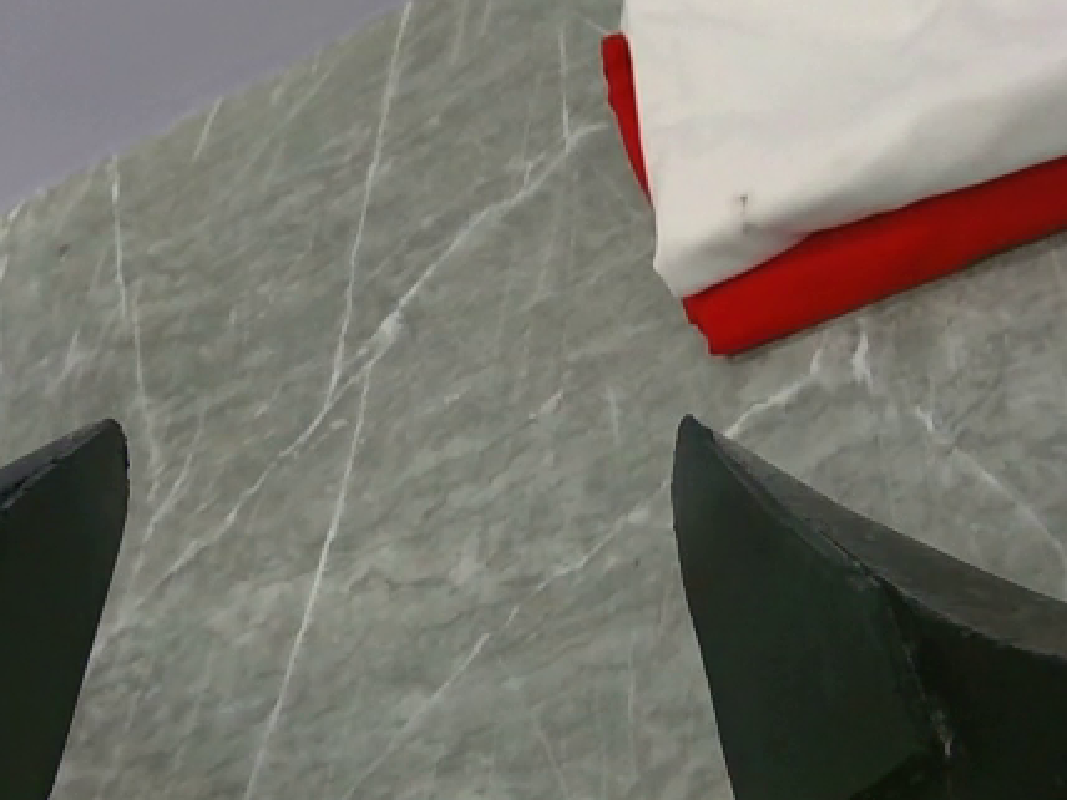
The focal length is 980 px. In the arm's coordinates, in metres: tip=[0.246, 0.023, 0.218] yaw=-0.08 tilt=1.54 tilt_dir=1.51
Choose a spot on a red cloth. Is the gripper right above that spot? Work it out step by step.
Red cloth: at (876, 257)
Spot straight below the gripper: (731, 776)
Error right in the picture ≈ 0.088 m
Error up in the picture ≈ 0.167 m
Picture right, in the arm's axes = (cos(yaw), sin(yaw)) = (cos(-0.08), sin(-0.08)) = (0.997, -0.080)
Picture up, in the arm's axes = (-sin(yaw), cos(yaw)) = (0.080, 0.997)
Move = error right * picture right + error up * picture up = 0.088 * (0.997, -0.080) + 0.167 * (0.080, 0.997) = (0.101, 0.159) m
Target = tip + move = (0.246, 0.023) + (0.101, 0.159) = (0.347, 0.182) m
Length of the move = sqrt(0.101^2 + 0.159^2) = 0.188 m
Lined up (within 0.02 m)? 0.188 >= 0.02, so no
